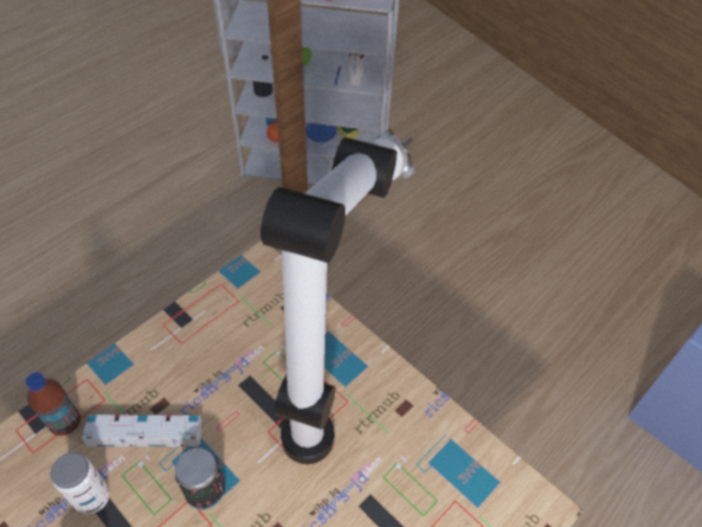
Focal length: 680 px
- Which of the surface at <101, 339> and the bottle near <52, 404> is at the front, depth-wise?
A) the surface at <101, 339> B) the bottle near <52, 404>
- B
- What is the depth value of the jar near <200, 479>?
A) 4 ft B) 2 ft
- A
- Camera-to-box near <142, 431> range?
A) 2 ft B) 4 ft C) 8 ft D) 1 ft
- B
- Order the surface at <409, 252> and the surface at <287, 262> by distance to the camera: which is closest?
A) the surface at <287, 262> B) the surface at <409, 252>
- A
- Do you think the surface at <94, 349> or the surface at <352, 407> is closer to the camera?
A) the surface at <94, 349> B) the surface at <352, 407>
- B
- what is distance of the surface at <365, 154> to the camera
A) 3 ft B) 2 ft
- A
